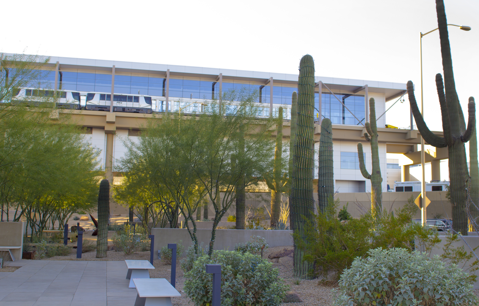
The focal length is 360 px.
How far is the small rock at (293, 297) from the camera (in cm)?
703.9
